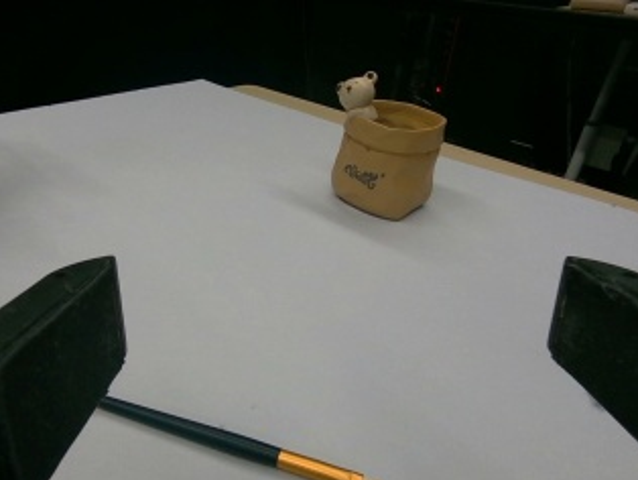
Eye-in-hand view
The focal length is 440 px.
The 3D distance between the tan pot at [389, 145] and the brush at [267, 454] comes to 9.1 in.
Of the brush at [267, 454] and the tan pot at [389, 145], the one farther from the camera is the tan pot.
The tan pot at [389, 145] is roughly 3.0 in across.
